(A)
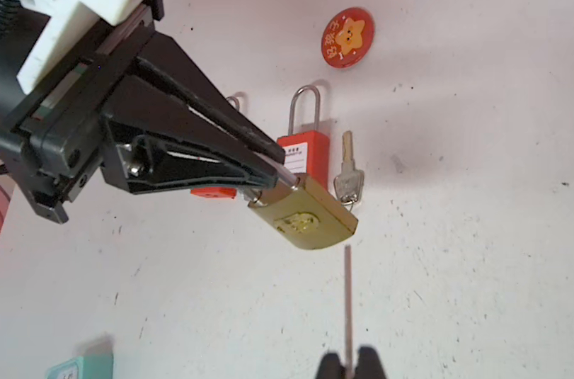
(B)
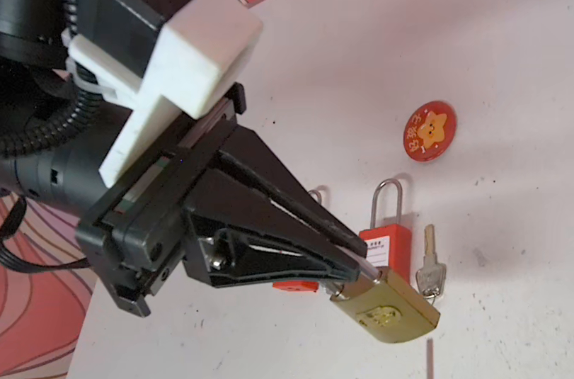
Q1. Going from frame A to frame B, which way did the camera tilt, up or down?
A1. up

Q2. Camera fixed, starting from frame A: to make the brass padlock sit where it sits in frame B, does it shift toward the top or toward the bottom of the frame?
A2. toward the bottom

